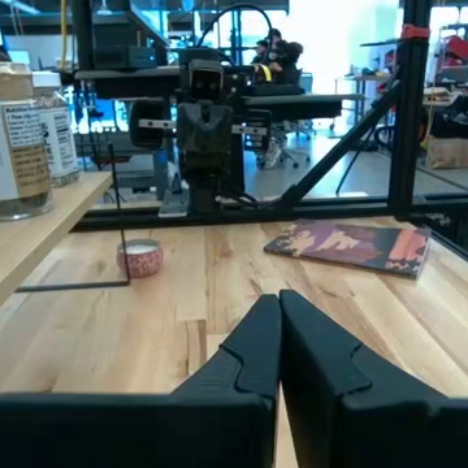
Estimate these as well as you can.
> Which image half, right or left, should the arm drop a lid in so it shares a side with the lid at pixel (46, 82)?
left
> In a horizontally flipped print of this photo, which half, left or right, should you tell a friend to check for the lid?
right
